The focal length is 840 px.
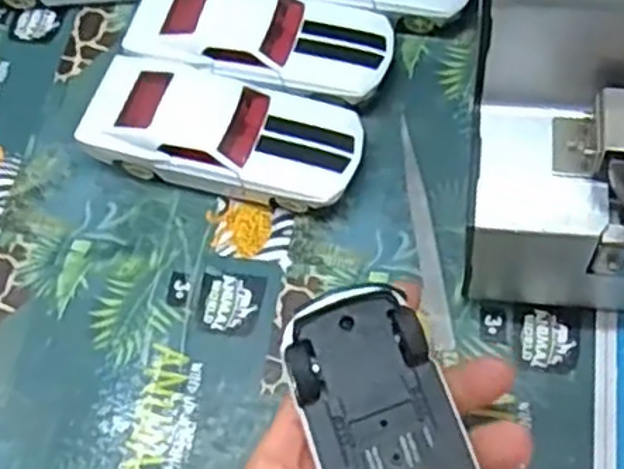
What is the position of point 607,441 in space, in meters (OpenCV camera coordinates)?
(0.120, 0.084, 0.338)

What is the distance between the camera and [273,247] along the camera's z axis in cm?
39.2

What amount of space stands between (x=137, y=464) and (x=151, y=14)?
0.689 feet

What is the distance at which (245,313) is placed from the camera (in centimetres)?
38.1

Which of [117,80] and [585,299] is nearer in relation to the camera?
[585,299]

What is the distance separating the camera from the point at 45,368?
38.3 centimetres

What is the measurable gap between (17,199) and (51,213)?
0.79 inches

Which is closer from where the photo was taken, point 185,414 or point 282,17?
point 185,414

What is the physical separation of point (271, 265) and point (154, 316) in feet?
0.183

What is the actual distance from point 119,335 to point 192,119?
101 mm

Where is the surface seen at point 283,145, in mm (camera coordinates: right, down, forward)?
(-13, -41, 388)

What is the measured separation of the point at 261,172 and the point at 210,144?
2.6 centimetres

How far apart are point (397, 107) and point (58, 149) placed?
16.9cm

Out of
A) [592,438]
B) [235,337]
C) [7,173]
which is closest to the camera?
[592,438]

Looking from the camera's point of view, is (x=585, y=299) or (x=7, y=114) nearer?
(x=585, y=299)

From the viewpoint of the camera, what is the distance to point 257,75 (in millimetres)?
398

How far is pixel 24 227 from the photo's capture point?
411 mm

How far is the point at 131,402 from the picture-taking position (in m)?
0.371

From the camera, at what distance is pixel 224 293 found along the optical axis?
385 mm

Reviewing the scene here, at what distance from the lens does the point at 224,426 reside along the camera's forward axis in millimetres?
362

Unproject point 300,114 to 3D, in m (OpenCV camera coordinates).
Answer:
(-0.005, -0.056, 0.394)

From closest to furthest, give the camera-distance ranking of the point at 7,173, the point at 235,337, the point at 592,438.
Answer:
the point at 592,438, the point at 235,337, the point at 7,173

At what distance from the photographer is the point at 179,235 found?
0.400 meters
